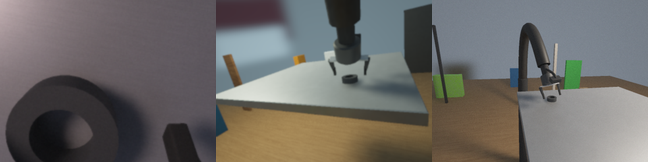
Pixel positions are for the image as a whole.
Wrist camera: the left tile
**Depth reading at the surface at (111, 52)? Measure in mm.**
~128 mm

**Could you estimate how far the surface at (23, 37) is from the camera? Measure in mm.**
~126 mm

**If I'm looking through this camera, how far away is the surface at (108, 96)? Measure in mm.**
~135 mm

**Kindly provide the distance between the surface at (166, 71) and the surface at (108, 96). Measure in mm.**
~32 mm

